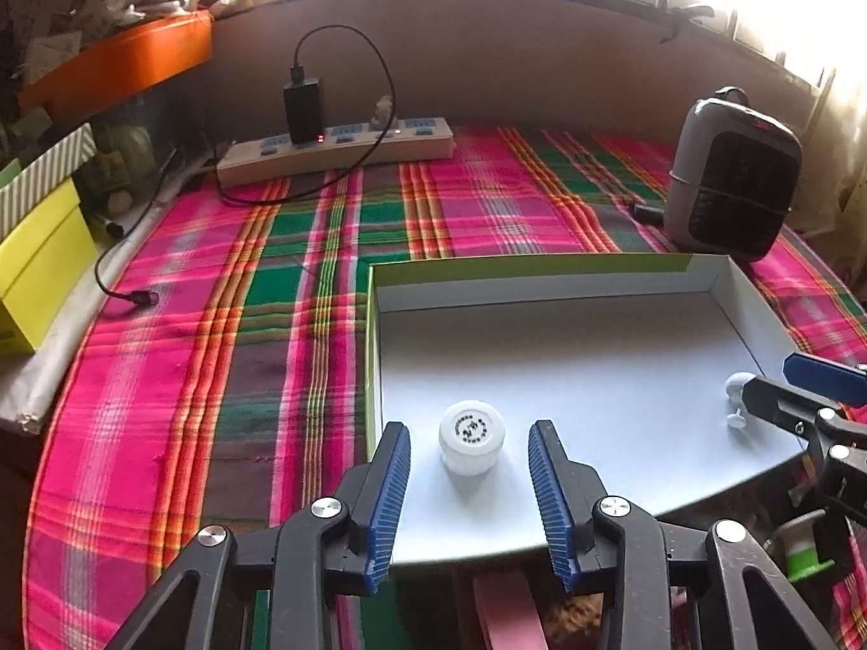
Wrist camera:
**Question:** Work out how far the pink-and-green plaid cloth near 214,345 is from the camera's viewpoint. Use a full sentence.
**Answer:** The pink-and-green plaid cloth near 214,345 sits 7.8 in from the camera.

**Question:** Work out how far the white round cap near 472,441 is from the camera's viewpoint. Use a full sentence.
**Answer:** The white round cap near 472,441 sits 5.9 in from the camera.

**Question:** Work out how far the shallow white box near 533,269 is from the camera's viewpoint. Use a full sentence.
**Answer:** The shallow white box near 533,269 sits 8.5 in from the camera.

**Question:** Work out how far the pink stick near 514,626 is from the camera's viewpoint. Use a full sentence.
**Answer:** The pink stick near 514,626 sits 4.0 in from the camera.

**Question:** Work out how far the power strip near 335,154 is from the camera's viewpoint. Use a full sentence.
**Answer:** The power strip near 335,154 sits 13.8 in from the camera.

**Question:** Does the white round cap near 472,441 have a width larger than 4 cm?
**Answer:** nope

